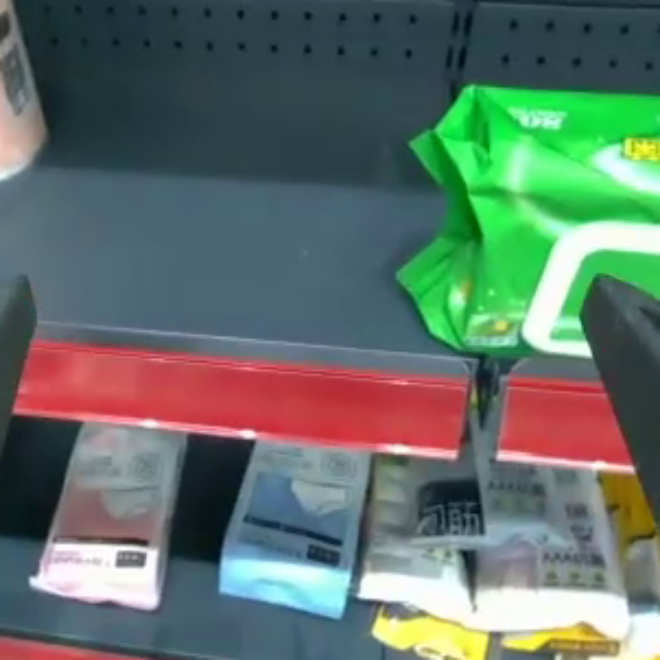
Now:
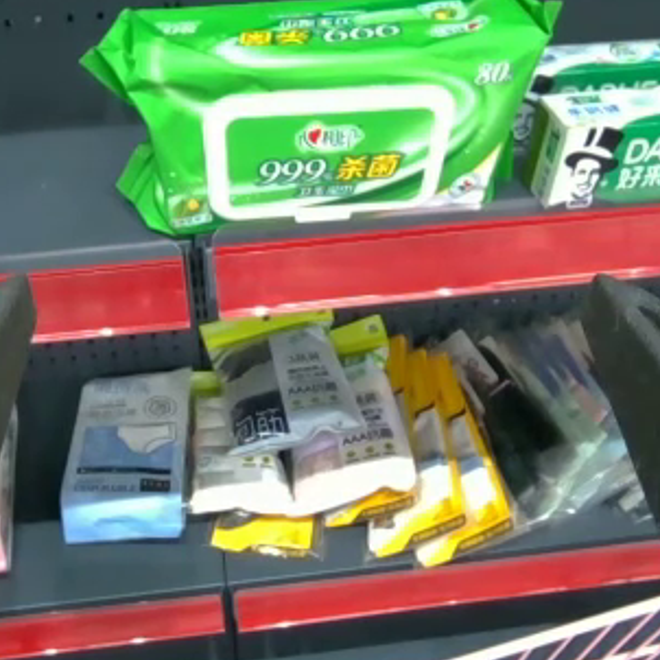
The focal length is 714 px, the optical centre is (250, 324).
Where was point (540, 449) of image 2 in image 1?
out of view
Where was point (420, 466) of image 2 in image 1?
[633, 609]
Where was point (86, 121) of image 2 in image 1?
[359, 179]
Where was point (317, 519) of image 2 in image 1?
[496, 636]
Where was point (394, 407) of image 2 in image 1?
[607, 528]
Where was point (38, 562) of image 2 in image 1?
[188, 606]
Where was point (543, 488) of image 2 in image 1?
out of view
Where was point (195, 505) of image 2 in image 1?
[363, 589]
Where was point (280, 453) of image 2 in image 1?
[465, 551]
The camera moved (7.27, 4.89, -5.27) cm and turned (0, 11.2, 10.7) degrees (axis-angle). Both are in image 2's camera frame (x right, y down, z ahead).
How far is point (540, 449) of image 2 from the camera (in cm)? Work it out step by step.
In image 1: out of view, so can't triangulate
Depth ≈ 80.3 cm
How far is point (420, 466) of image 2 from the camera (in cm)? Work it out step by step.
In image 1: (633, 609)
Lens distortion: small
With the camera's turn undone = (633, 609) rotated by (0, -11.2, -10.7) degrees = (510, 528)
Shift in x = 510 − 420 = 90 px
Pixels from centre = 510 − 250 = 260 px
Depth = (focal length × move right − pixels from centre × move ahead) ÷ shift = (714 × 7.27 − 260 × (-5.27)) ÷ 90 = (5190.78 − (-1370.2)) ÷ 90 = 6560.98 ÷ 90 = 72.9 cm
